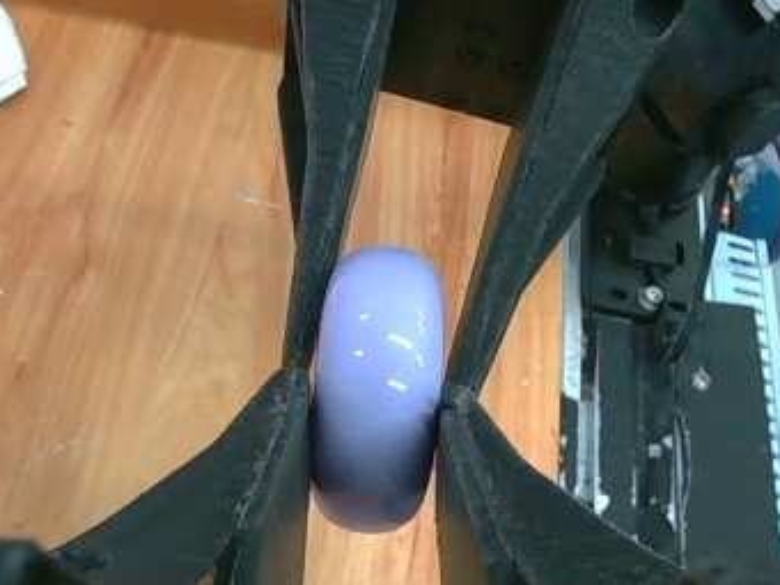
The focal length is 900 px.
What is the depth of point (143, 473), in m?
0.399
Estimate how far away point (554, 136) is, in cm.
15.2
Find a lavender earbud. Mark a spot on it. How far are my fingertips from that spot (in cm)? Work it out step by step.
Where the fingertips would meet: pixel (369, 395), depth ≈ 14.9 cm
Lavender earbud: pixel (377, 365), depth ≈ 13.4 cm
Ahead = object depth − fingertip depth = 13.4 − 14.9 = -1.5 cm
Right of the fingertips ≈ 0.1 cm
Down from the fingertips ≈ -0.6 cm
Distance = √(ahead² + right² + down²) = √((-1.5)² + 0.1² + (-0.6)²) = 1.6 cm
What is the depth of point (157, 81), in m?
0.503
